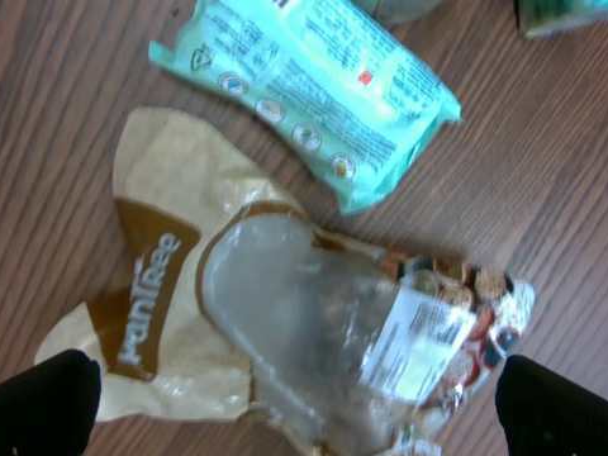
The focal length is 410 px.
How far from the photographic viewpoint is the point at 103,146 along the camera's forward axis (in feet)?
0.659

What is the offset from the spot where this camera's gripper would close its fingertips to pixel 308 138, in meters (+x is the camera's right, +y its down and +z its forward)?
(0.006, -0.071, 0.077)

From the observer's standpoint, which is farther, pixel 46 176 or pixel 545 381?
pixel 46 176

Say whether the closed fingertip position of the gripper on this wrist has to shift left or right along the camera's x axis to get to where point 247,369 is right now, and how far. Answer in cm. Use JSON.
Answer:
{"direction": "left", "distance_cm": 2.4}

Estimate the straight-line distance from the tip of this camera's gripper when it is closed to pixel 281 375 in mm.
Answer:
122

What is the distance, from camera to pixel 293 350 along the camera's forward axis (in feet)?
0.681

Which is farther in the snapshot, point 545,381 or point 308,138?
point 308,138

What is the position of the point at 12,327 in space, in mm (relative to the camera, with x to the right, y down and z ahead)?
(-155, 53, 212)

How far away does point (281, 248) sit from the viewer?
199 millimetres

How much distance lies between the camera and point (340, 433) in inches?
8.24

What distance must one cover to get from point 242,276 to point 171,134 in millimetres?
74

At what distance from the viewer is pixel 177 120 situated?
0.601 feet

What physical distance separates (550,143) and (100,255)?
245mm

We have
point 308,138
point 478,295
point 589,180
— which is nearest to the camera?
point 308,138

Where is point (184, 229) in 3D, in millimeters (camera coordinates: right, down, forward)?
(-53, 1, 180)

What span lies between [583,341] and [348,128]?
0.194 meters

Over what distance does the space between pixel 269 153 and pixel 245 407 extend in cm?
12.5

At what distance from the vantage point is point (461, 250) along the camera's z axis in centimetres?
22.9

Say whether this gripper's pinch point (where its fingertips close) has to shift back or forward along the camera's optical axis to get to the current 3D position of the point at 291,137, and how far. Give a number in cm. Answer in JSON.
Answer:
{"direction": "forward", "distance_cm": 7.8}

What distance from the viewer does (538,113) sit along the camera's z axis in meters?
0.219

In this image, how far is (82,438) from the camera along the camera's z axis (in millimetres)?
88

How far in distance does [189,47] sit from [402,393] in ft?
0.596

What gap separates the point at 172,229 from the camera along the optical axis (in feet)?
0.584

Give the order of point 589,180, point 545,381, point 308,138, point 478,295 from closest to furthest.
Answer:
point 545,381, point 308,138, point 478,295, point 589,180

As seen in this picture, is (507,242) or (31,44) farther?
(507,242)

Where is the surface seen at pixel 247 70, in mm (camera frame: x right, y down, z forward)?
(-24, -67, 174)

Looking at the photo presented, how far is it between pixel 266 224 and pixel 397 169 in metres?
0.065
